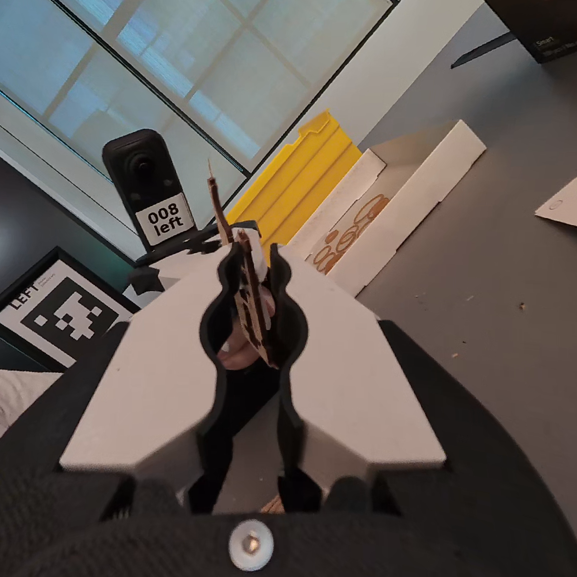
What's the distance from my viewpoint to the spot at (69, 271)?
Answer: approximately 87.1 centimeters
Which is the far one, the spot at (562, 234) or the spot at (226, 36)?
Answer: the spot at (226, 36)
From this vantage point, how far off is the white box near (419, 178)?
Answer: approximately 31.6 centimeters
